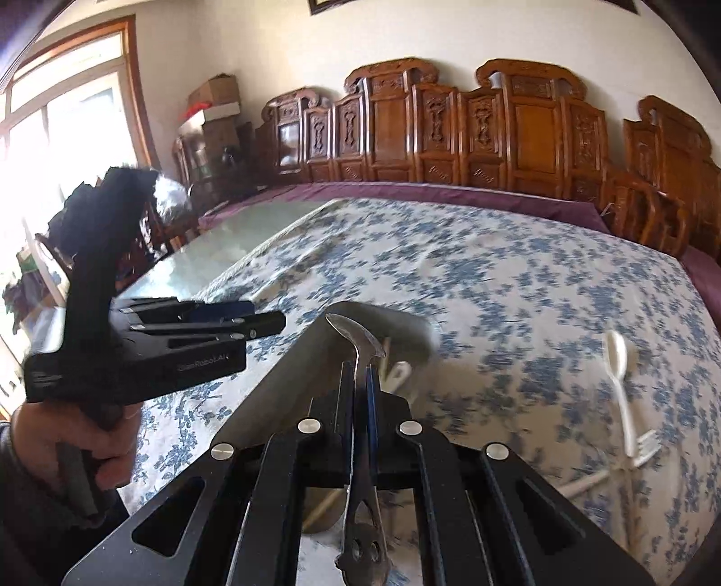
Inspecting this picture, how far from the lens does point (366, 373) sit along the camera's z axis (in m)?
0.12

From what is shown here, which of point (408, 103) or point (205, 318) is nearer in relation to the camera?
point (205, 318)

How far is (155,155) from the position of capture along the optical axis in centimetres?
145.2

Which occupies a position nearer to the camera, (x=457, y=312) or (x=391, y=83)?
(x=457, y=312)

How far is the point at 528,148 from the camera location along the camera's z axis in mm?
889

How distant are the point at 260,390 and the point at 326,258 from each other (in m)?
0.32

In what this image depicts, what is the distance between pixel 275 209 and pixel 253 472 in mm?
852

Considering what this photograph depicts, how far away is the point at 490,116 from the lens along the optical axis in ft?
3.01

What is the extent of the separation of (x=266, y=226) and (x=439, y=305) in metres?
0.54

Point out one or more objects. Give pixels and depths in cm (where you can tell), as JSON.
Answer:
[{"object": "white plastic fork", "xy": [642, 449]}, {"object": "shiny steel spoon", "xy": [356, 338], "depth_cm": 13.9}]

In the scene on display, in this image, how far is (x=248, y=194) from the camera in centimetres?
164.5

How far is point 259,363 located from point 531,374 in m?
0.30

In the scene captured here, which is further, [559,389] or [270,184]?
[270,184]

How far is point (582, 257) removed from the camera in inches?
14.87

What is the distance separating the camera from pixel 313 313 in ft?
1.22

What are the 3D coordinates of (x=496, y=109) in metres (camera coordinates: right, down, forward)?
(0.603, -0.853, 0.884)

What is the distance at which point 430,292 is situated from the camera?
36.4 cm

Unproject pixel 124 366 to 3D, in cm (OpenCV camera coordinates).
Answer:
(-9.3, 2.5, 7.9)
